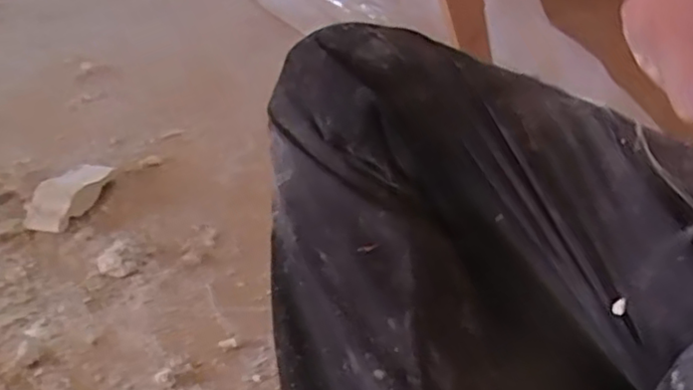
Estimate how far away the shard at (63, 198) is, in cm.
72.8
